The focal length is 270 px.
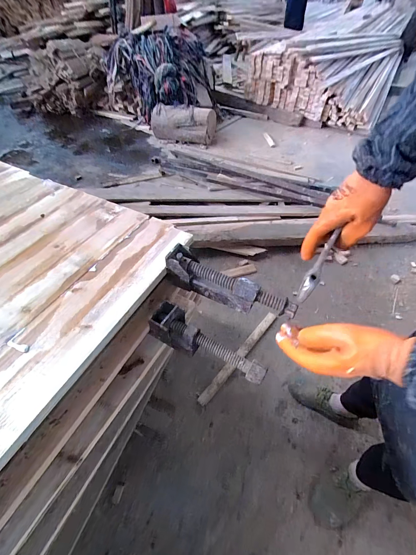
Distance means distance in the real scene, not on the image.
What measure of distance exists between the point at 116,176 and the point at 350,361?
1.927m

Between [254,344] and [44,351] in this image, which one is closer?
[44,351]

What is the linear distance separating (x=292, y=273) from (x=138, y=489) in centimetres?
106.1

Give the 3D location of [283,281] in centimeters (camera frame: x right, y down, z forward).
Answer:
(36.7, 2.0, 131.8)

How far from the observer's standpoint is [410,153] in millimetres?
336

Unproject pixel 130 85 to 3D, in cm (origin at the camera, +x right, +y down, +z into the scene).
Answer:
(-63.9, -158.0, 221.8)

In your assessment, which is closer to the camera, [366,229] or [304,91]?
[366,229]

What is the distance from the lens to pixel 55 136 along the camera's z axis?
2.300 meters

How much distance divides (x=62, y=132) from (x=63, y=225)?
233.3cm

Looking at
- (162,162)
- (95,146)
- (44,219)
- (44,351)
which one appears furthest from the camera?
(95,146)

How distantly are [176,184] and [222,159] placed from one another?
0.452m

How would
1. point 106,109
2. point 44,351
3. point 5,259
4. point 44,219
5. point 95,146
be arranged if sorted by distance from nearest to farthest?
point 44,351, point 5,259, point 44,219, point 95,146, point 106,109

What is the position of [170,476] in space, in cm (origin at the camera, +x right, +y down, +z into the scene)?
(-11.1, 59.1, 80.2)

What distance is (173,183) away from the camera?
1.781 m

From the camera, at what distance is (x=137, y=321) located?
17.87 inches

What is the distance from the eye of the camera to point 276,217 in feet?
5.006

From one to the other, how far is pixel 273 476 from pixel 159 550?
0.364 m

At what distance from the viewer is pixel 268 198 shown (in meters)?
1.653

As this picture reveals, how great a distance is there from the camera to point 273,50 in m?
2.224

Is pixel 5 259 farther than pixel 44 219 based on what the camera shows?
No

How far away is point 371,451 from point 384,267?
918 millimetres

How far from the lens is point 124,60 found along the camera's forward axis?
6.753 feet

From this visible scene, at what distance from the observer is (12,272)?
0.442 metres
